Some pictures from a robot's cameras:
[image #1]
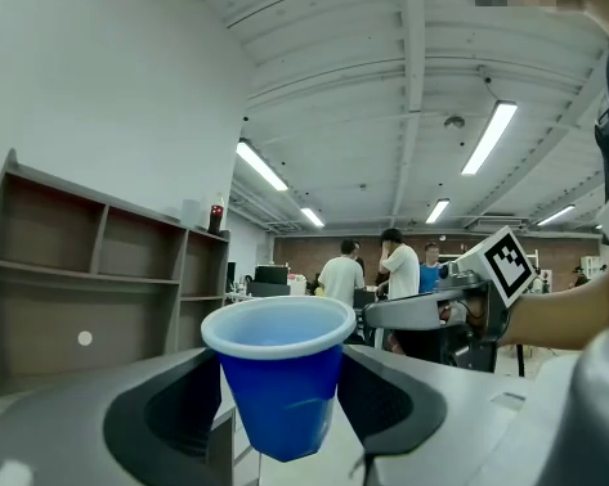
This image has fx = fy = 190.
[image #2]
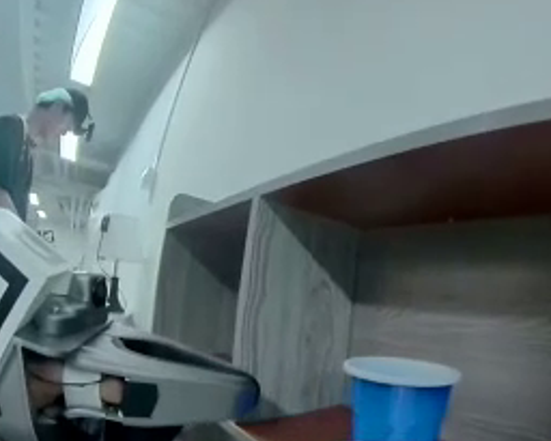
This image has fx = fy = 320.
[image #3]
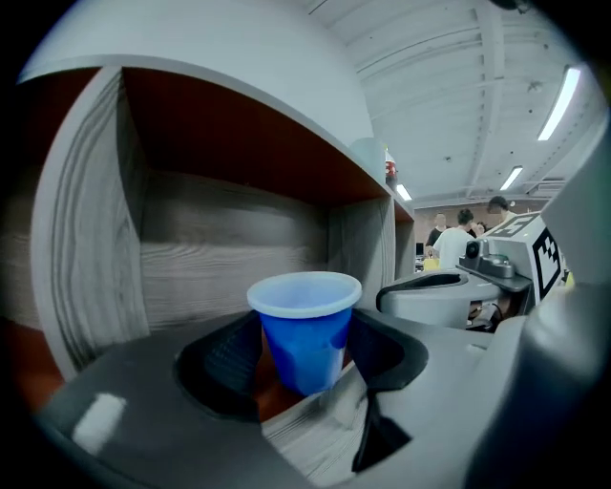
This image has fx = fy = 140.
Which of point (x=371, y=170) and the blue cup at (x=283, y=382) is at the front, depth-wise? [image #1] The blue cup at (x=283, y=382).
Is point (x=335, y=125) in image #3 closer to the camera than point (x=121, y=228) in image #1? Yes.
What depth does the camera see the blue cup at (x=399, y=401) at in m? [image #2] 0.15 meters.
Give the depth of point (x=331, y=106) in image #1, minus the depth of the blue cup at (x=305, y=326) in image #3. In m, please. 1.87 meters.
